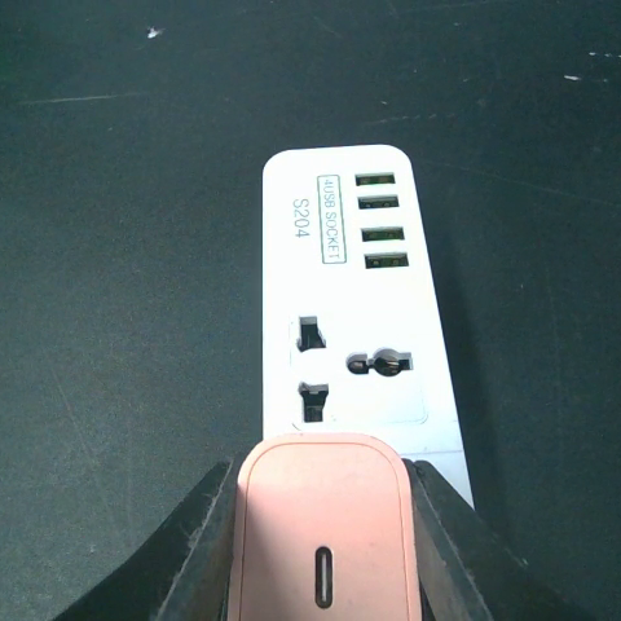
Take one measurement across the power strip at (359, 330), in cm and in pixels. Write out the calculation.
Actual size ≈ 4.9 cm
Opposite edges: (264, 346), (438, 317)
Apparent size = √((438 − 264)² + (346 − 317)²) = 176 px
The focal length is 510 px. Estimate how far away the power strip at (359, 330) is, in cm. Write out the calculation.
Distance from the camera = focal length × actual size / apparent size = 510 × 4.9 / 176 = 14.2 cm
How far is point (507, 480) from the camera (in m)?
0.15
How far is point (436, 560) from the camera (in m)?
0.07
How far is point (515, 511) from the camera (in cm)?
14.5
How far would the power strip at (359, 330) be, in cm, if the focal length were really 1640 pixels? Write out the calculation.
Distance from the camera = focal length × actual size / apparent size = 1640 × 4.9 / 176 = 45.7 cm
